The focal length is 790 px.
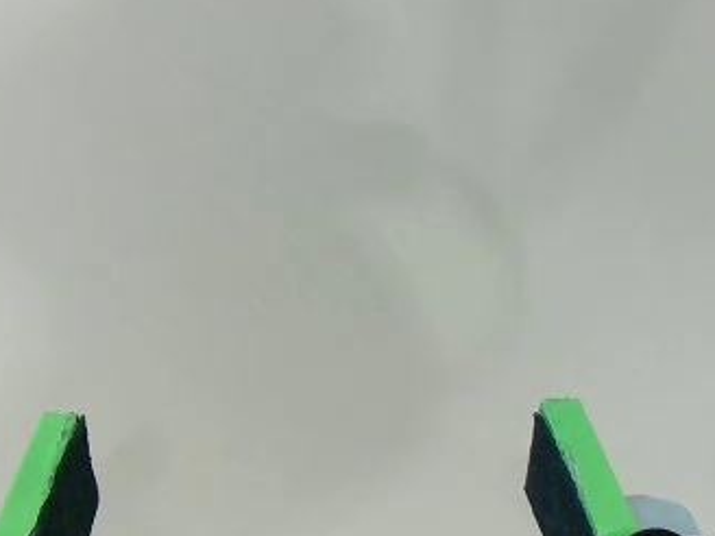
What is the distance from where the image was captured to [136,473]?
1.058 feet

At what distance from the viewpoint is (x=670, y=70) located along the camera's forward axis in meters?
0.28

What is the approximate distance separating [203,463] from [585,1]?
0.24 m

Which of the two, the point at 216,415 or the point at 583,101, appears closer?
the point at 583,101

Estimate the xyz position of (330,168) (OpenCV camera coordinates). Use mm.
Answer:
(-10, -37, 296)

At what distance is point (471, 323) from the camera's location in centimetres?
30.2

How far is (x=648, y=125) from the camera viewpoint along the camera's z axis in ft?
0.94

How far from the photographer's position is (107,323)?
31.2 centimetres

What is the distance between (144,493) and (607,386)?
0.647 ft

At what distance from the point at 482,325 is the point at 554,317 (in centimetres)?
2.8

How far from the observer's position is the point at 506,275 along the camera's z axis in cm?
29.8

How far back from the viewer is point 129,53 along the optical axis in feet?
0.96

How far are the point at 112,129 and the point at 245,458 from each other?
0.472 ft

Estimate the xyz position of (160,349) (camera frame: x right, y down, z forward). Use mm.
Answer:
(-79, 34, 312)

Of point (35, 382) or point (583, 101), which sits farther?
point (35, 382)

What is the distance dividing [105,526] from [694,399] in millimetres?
256

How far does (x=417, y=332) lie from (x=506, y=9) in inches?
5.01

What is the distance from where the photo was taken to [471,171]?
0.961 feet

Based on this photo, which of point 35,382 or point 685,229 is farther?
point 35,382

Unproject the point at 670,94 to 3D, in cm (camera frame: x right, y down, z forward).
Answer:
(12.1, -6.5, 28.3)

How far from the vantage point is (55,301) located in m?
0.31
